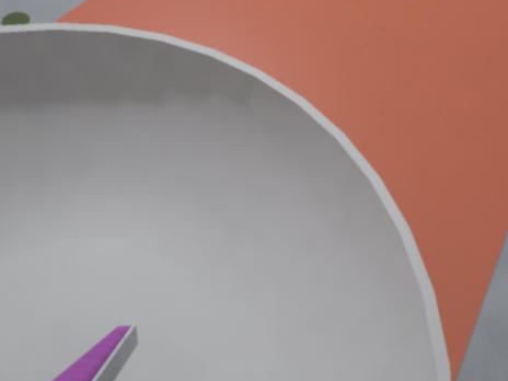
Is the gap between the fingertips and point x=379, y=170 smaller than 140 mm? Yep.
What side-to-side motion aligns the claw with the bowl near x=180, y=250? Tell me briefly. For the bowl: 49 mm to the left.
How far is the bowl from where the picture was taken? Answer in a sentence. The camera is 138 mm from the bowl.
